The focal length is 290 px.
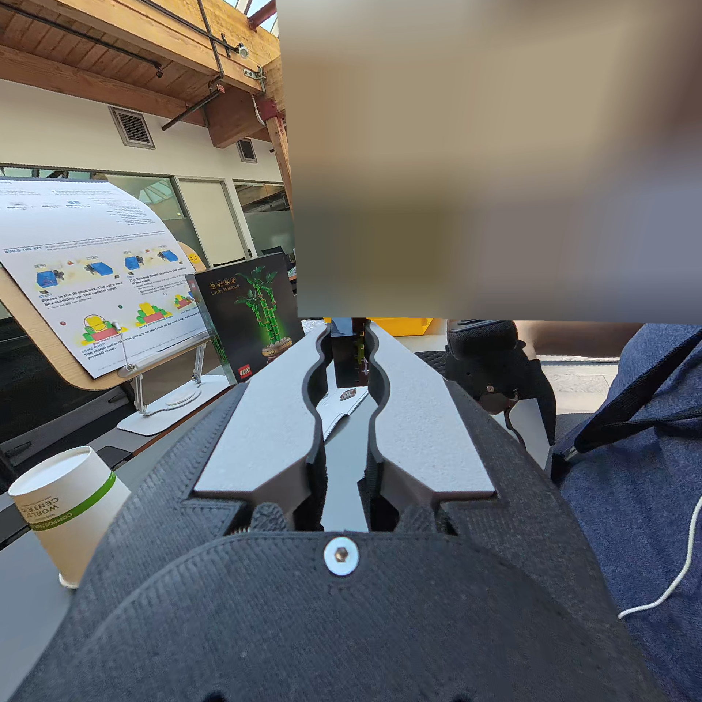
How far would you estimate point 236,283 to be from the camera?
0.587 m

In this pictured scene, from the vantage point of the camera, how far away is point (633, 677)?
0.041 m

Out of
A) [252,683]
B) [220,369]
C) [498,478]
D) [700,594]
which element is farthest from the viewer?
[220,369]

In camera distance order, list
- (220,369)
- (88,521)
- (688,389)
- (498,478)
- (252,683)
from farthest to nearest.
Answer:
(220,369), (88,521), (688,389), (498,478), (252,683)

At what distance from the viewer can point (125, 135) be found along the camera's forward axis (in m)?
3.836

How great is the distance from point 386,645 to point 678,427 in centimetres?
24.1

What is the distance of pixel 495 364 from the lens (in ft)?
0.875

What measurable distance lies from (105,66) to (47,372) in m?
4.554

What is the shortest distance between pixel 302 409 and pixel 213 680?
0.175 ft

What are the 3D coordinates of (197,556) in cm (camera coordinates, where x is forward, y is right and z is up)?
(5.0, -2.6, -3.5)

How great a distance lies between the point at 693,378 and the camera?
190mm

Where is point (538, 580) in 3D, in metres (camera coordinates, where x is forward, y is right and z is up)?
(0.050, 0.032, -0.039)

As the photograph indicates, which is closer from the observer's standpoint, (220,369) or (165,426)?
(165,426)

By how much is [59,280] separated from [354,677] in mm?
677

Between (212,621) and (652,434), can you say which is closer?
(212,621)

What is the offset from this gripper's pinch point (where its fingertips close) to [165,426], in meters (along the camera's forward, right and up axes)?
(0.422, -0.361, -0.162)

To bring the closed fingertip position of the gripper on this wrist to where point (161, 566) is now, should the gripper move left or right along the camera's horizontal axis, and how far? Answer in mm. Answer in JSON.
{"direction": "left", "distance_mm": 33}

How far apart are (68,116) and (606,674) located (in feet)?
17.495

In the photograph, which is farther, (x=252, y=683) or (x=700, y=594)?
(x=700, y=594)

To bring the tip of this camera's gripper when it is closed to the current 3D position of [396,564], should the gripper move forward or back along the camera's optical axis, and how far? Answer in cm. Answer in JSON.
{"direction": "back", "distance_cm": 10.4}

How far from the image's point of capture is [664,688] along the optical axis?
0.152 metres

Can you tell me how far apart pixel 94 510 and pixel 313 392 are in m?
0.327

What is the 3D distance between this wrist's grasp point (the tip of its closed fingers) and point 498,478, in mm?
102

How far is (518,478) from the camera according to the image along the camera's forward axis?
0.066 metres

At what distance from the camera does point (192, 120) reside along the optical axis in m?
4.680

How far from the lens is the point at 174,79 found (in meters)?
3.994

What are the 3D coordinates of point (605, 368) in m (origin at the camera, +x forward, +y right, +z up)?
(1.554, 1.342, -0.090)
